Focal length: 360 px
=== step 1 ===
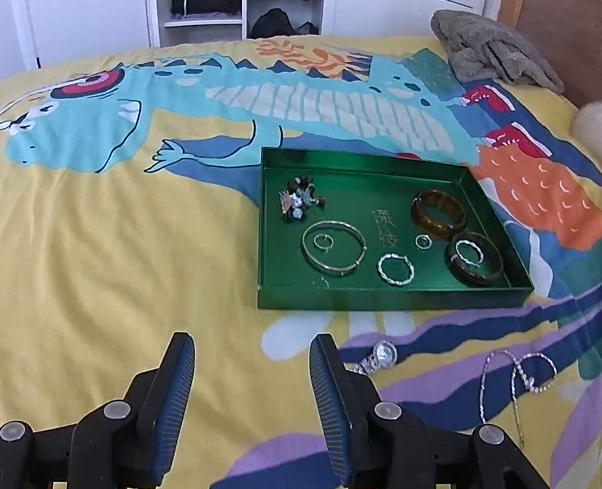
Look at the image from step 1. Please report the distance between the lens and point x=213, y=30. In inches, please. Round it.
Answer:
56
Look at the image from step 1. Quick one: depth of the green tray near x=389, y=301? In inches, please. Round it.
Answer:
13
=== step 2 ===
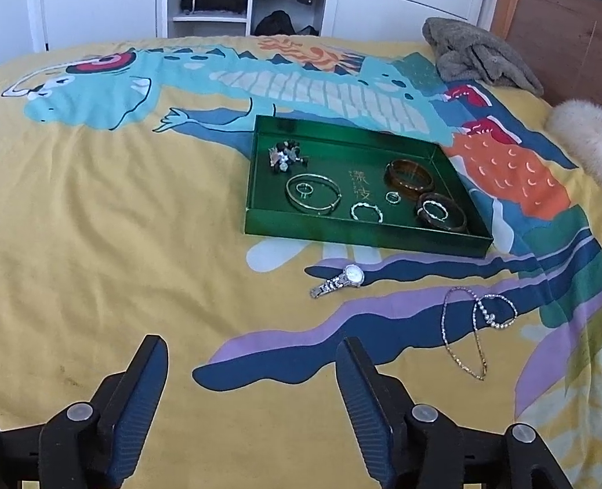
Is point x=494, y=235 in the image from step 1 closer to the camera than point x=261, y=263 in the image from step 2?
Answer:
No
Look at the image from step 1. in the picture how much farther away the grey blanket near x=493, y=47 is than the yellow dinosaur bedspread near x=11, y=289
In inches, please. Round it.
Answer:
15
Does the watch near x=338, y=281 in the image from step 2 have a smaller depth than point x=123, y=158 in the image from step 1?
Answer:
Yes
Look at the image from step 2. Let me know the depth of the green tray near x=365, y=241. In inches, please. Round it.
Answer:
15
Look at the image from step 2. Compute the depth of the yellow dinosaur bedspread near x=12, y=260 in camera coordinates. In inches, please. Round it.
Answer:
11
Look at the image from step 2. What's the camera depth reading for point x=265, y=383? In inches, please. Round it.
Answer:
10
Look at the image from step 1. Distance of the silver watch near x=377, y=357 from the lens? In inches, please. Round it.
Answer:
12
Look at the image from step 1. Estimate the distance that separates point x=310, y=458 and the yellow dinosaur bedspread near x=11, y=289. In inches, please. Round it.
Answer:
13
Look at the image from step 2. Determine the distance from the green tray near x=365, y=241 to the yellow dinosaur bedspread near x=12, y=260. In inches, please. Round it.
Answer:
15
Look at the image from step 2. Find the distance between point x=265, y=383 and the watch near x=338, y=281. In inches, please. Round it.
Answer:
5
